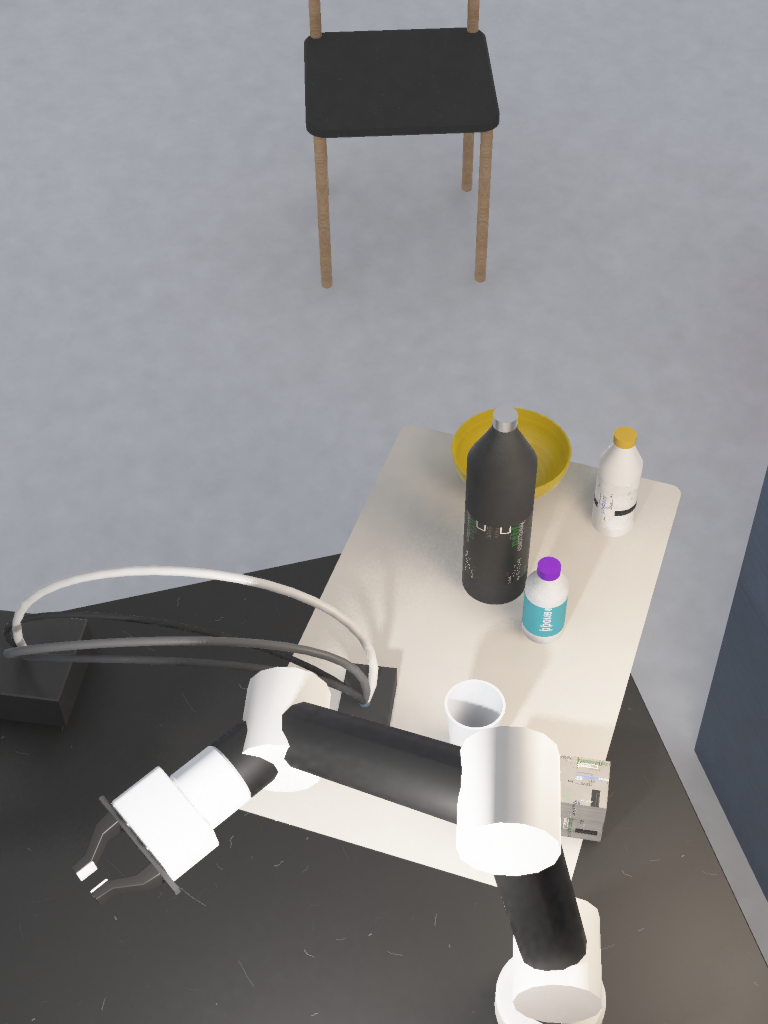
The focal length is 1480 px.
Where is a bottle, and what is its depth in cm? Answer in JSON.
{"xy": [498, 511], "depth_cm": 185.1}
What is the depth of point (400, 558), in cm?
204.4
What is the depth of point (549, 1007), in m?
1.494
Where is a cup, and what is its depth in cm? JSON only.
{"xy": [472, 709], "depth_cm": 181.2}
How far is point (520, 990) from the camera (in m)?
1.474
